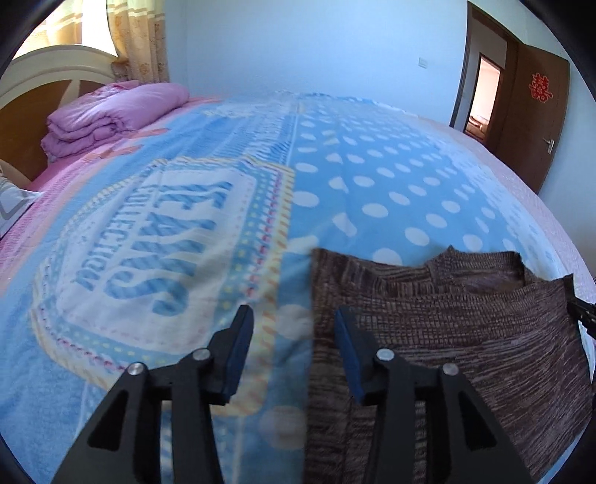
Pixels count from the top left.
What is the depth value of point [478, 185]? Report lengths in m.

0.339

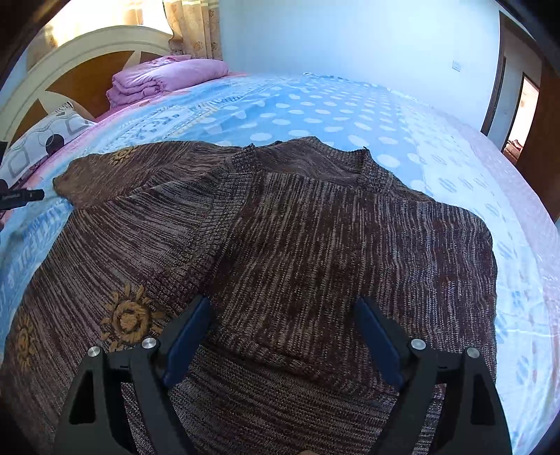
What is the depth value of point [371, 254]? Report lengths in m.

0.124

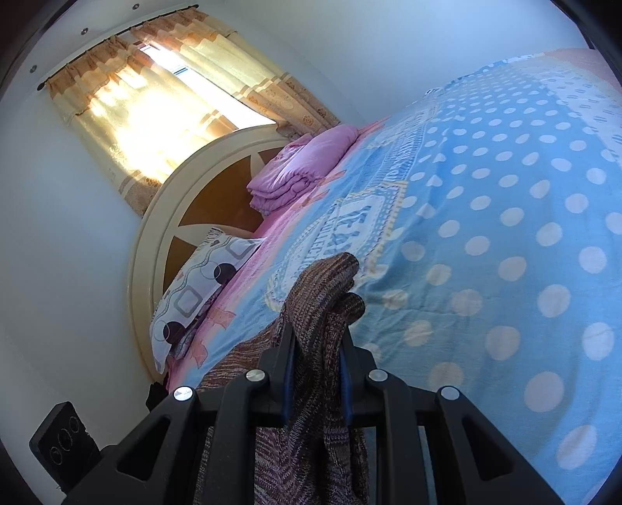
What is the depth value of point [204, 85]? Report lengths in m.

1.001

